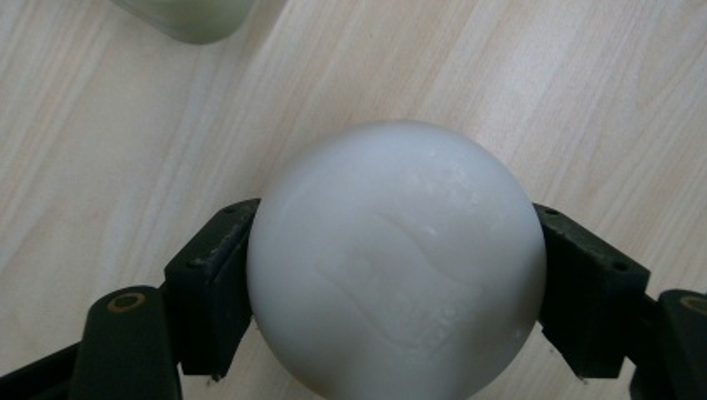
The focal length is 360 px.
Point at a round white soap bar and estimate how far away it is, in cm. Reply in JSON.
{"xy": [396, 250], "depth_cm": 6.9}
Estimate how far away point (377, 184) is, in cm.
6.9
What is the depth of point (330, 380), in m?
0.073
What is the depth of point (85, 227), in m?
0.137
